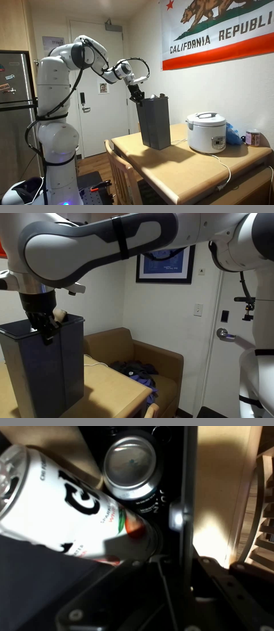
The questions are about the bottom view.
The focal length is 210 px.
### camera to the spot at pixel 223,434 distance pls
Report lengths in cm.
I'd say 48.4 cm.

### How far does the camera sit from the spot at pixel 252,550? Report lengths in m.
Estimated at 0.676 m.

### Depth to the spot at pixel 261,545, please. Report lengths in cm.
The depth is 62.6 cm.

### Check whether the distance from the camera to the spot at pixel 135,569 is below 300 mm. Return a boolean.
true

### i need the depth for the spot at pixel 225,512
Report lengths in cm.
Around 48.8 cm.

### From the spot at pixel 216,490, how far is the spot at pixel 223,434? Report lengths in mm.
They're about 129 mm apart.

